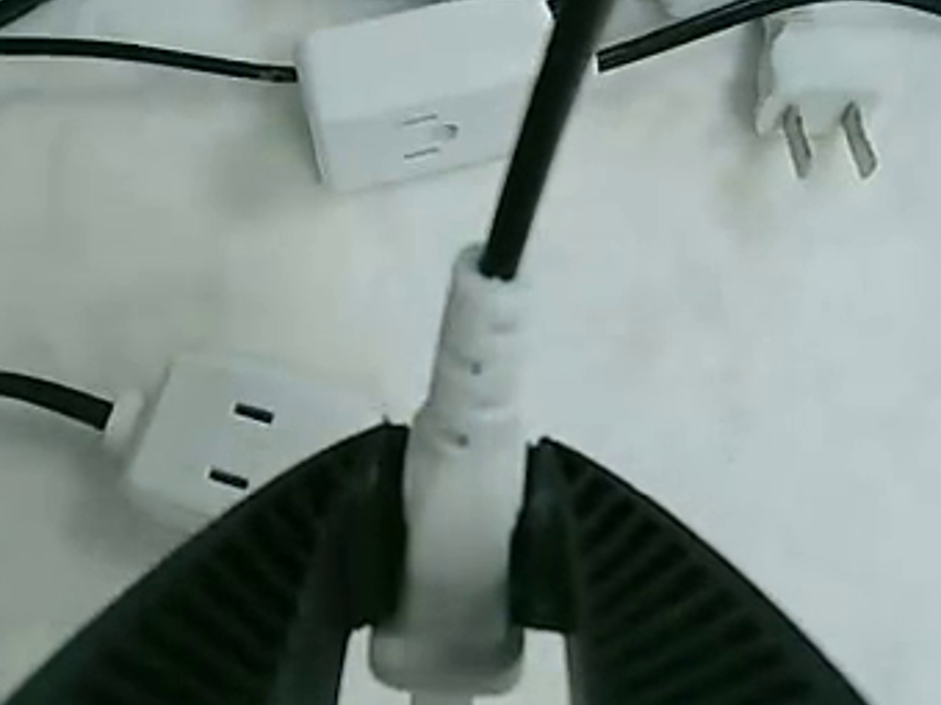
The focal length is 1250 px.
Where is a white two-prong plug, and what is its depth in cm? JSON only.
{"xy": [452, 609], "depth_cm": 12.3}
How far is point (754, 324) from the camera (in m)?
0.246
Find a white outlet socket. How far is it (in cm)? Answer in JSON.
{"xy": [242, 429], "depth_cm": 21.7}
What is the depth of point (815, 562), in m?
0.229
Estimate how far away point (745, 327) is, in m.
0.246
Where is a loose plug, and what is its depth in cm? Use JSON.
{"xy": [820, 111], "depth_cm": 26.0}
